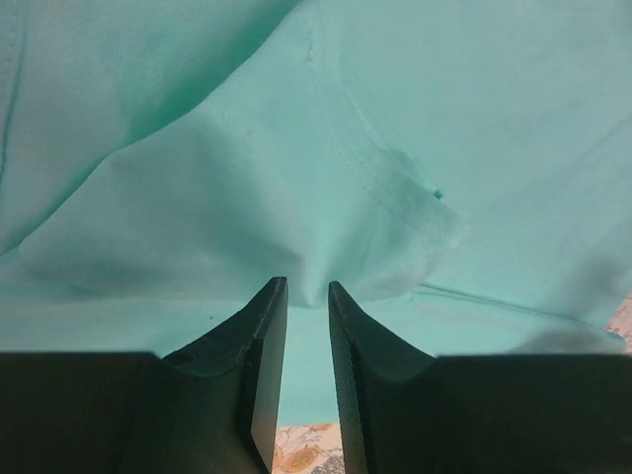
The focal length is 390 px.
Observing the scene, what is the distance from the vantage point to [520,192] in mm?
257

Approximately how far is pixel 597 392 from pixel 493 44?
0.203 m

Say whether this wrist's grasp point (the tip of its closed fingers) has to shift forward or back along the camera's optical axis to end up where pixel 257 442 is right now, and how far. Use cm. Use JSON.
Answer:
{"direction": "back", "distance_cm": 8.0}

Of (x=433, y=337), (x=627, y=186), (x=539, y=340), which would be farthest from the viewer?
(x=539, y=340)

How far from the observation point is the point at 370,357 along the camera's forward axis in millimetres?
73

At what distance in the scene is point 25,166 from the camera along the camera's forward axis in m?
0.121

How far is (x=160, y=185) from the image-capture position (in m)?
0.135

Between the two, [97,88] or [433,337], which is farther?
[433,337]

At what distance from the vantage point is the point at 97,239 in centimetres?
13.7

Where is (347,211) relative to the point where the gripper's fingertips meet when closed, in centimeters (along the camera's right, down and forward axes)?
(1.9, -3.1, 2.9)

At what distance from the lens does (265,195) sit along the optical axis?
0.489 ft

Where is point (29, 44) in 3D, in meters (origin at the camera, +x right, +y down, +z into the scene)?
(-0.082, -0.058, 0.113)

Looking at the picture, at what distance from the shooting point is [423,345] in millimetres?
294

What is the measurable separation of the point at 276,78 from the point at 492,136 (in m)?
0.142

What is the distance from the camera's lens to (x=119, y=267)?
148 mm

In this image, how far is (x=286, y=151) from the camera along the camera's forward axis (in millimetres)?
149

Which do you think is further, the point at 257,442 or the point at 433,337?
the point at 433,337

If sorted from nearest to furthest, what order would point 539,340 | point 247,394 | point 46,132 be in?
point 247,394, point 46,132, point 539,340

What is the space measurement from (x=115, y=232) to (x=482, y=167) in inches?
7.82

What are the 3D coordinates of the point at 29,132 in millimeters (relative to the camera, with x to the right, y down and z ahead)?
(-88, -34, 121)

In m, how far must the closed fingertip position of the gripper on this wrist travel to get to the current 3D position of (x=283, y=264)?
0.027

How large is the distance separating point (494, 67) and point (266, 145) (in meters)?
0.133

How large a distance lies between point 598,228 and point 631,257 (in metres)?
0.108

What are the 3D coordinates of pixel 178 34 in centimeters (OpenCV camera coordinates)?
(-4.3, -6.9, 12.8)

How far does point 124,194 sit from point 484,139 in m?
0.188

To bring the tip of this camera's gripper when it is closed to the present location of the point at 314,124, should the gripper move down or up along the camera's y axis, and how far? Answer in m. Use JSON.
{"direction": "up", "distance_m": 0.064}
